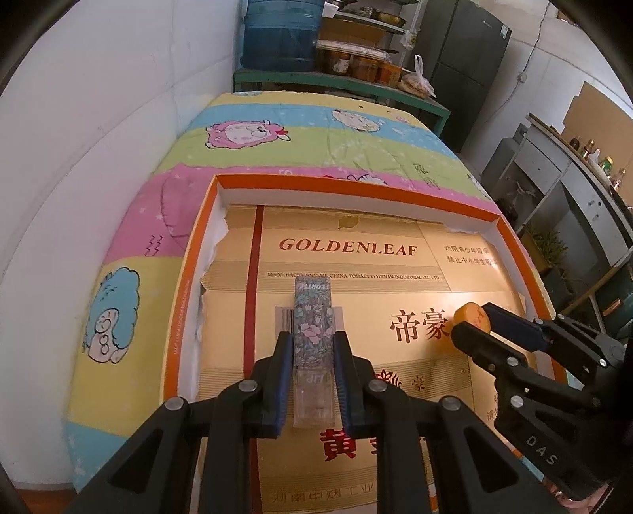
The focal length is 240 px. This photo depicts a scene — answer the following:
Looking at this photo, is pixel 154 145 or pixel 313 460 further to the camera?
pixel 154 145

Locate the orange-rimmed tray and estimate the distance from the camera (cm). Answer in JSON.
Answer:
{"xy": [355, 189], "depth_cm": 19.0}

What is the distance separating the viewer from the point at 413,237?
20.4 centimetres

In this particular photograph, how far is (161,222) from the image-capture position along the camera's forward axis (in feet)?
0.577

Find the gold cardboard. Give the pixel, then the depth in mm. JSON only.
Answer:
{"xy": [395, 237], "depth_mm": 200}

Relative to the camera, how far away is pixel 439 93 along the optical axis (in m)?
1.253

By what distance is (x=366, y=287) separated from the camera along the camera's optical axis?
0.164 meters

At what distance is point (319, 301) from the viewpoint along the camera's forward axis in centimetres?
12.6

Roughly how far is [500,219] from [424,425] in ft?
0.857

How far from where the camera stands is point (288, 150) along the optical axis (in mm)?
265

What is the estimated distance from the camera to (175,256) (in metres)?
0.160

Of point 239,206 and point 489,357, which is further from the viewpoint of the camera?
point 239,206

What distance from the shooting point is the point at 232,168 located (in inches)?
9.09

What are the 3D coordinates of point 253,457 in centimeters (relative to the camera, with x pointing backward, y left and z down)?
(-9.8, 3.1, 9.5)

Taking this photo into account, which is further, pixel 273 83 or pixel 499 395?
pixel 273 83

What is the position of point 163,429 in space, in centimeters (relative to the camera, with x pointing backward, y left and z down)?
(-4.9, 4.3, 4.4)

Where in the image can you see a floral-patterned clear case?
[313,331]

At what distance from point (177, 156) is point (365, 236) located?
245mm

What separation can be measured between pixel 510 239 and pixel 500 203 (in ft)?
4.470

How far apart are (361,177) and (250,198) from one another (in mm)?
130
